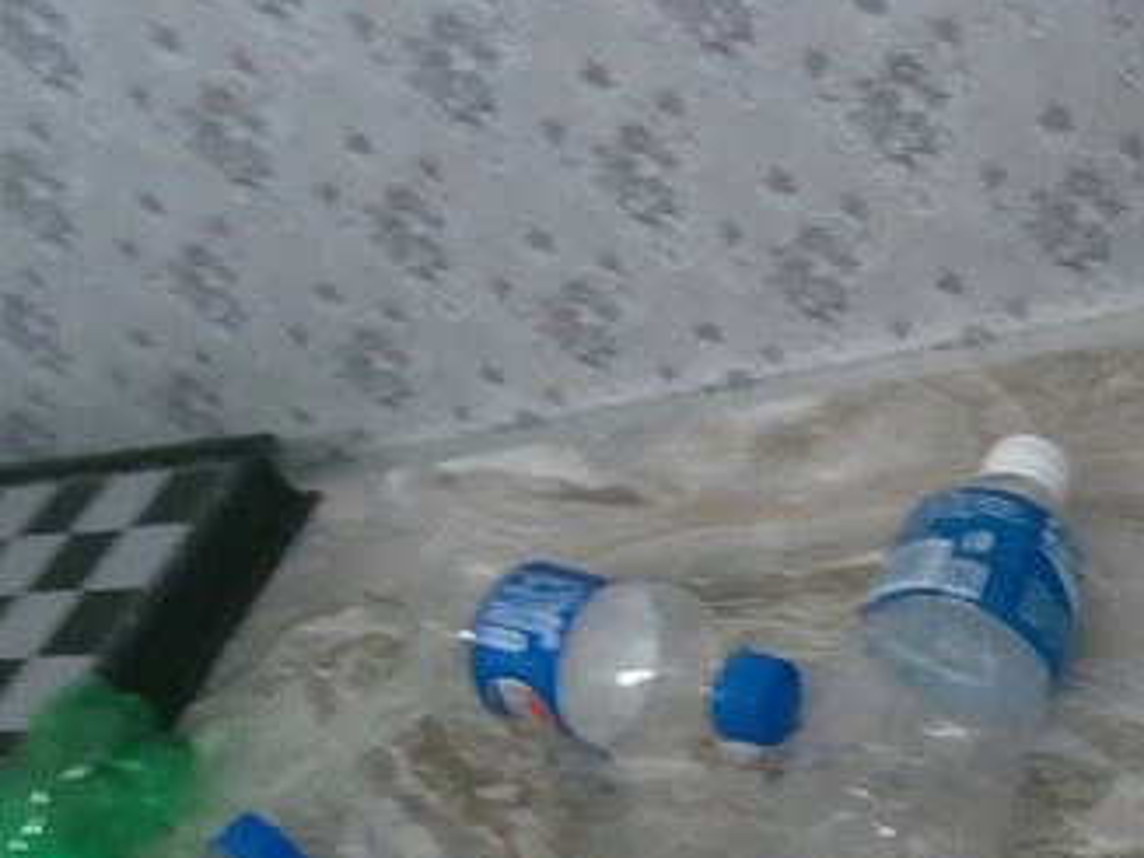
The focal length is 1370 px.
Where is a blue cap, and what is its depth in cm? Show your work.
Position in the image: (760, 688)
Edges: (755, 653), (755, 744)
Apparent size = 744 − 653 = 91 px
Physical size ≈ 3.0 cm
Depth = focal length × physical size / apparent size = 1370 × 3.0 / 91 = 45.2 cm
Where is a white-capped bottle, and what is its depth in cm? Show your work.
Position in the image: (932, 705)
Edges: (854, 625), (1047, 697)
Apparent size = √((1047 − 854)² + (697 − 625)²) = 206 px
Physical size ≈ 6.1 cm
Depth = focal length × physical size / apparent size = 1370 × 6.1 / 206 = 40.6 cm
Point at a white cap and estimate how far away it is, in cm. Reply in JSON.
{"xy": [1030, 460], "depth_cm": 45.6}
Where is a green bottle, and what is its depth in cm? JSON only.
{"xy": [99, 779], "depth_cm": 50.0}
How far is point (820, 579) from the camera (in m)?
0.52
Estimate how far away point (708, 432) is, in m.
0.61
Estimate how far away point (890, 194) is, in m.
0.57
